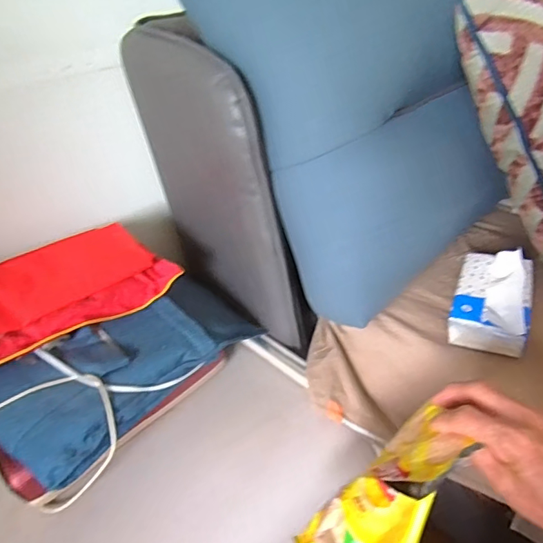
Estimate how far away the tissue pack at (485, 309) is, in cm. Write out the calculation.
Opposite edges: (508, 250), (508, 356)
Physical size ≈ 14.1 cm
Size in the image = 356 − 250 = 106 px
Focal length ≈ 450 px
Depth = focal length × physical size ÷ size in the image = 450 × 14.1 ÷ 106 = 59.9 cm
